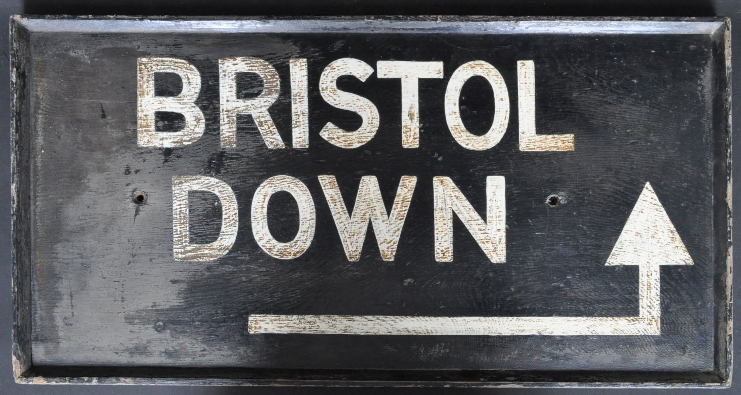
Q: I want to know how far the black painted wooden sign at x=374, y=203 is from the spot at pixel x=570, y=162.
A: 6.7 in.
Q: I want to know how far the spot at pixel x=600, y=238 is from the wooden frame at x=358, y=379.
A: 9.4 in.
Q: I want to know how far the spot at pixel x=510, y=111 is from the spot at pixel x=499, y=219.
A: 3.7 in.
